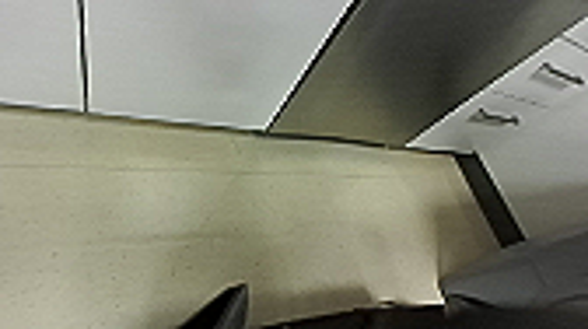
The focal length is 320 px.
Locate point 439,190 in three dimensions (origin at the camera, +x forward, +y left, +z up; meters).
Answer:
(1.436, -0.656, -0.116)

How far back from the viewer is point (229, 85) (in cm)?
78.3

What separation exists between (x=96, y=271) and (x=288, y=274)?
468 mm

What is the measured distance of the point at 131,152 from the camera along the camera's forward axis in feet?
2.83

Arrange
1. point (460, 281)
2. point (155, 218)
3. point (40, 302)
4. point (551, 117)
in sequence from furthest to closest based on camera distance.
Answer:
point (551, 117) > point (460, 281) > point (155, 218) > point (40, 302)

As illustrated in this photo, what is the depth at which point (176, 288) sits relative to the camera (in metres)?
0.75

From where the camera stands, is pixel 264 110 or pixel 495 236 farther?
pixel 495 236

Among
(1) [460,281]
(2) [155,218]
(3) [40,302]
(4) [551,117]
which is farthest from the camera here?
(4) [551,117]

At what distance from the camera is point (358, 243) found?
1.06 m

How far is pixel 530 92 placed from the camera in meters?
1.14

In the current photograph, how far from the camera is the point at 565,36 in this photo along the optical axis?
90.6cm

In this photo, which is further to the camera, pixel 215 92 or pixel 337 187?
pixel 337 187

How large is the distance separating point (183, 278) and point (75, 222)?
277 millimetres

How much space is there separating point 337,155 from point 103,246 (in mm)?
821

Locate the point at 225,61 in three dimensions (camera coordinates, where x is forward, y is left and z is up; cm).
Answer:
(71.0, 15.2, 23.2)

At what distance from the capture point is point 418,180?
1402 millimetres

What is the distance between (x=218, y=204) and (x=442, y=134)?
0.96 m

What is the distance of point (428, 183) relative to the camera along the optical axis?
56.19 inches

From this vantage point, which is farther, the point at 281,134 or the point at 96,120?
the point at 281,134

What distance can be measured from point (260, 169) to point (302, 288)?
0.38 metres

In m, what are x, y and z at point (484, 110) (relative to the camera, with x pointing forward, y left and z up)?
(1.193, -0.716, 0.206)

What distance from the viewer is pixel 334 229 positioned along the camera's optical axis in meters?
1.04

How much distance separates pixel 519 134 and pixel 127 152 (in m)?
1.54
